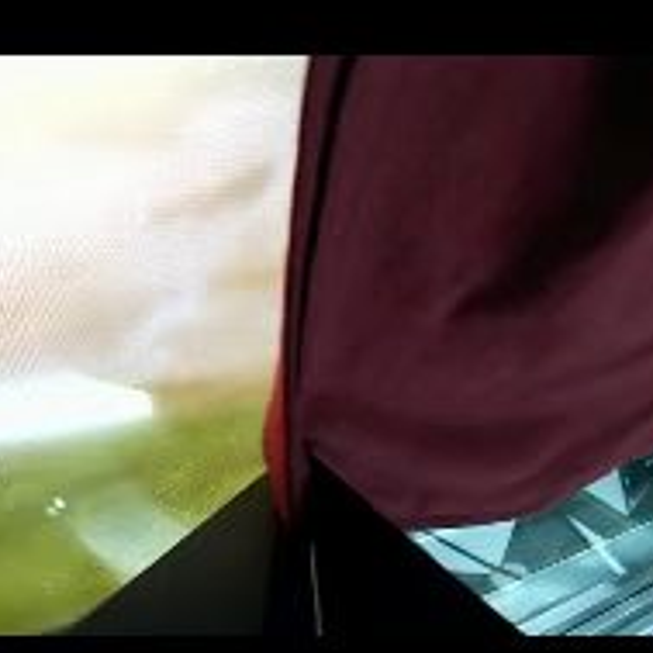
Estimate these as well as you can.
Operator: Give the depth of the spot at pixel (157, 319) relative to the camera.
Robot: 16.4 centimeters
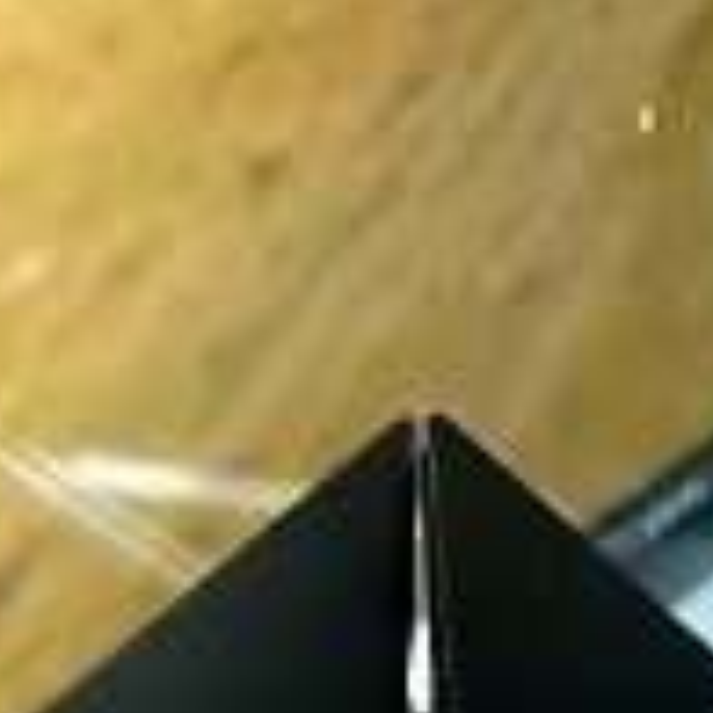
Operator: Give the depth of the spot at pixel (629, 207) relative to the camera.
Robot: 54.8 centimeters
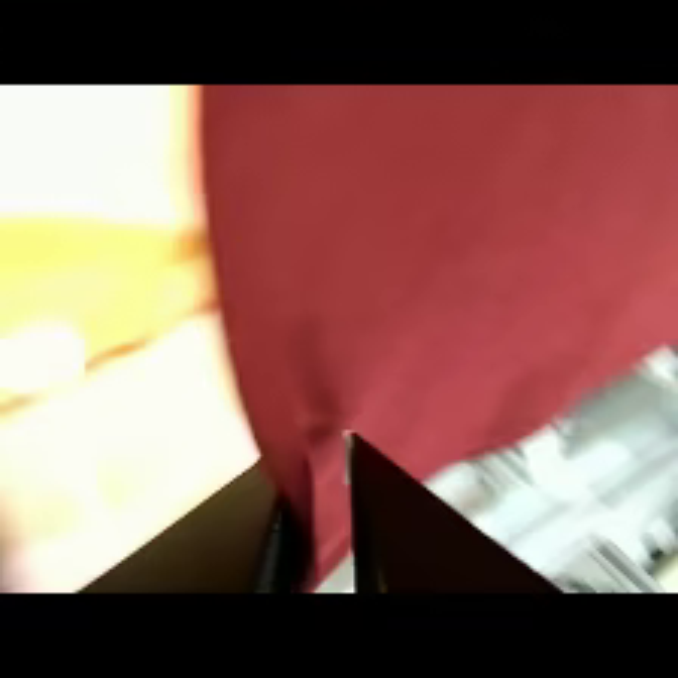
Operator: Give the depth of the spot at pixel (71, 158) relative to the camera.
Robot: 12.2 centimeters
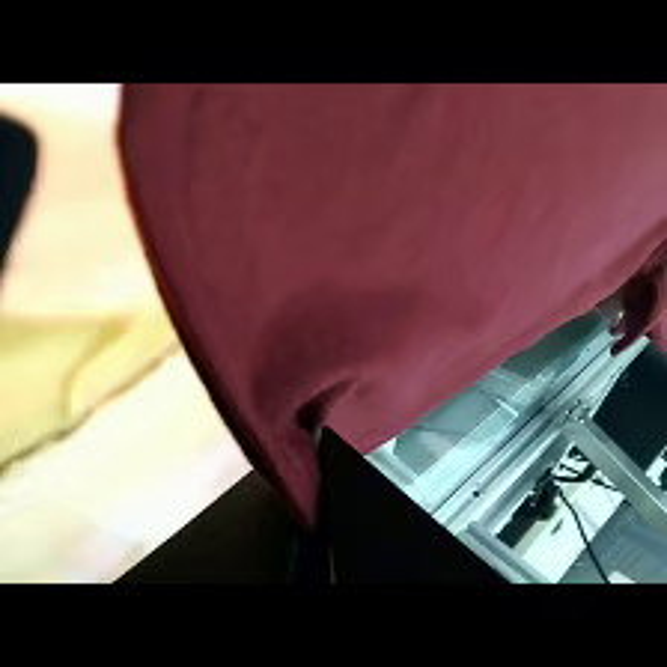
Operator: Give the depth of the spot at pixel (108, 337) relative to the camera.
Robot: 16.3 centimeters
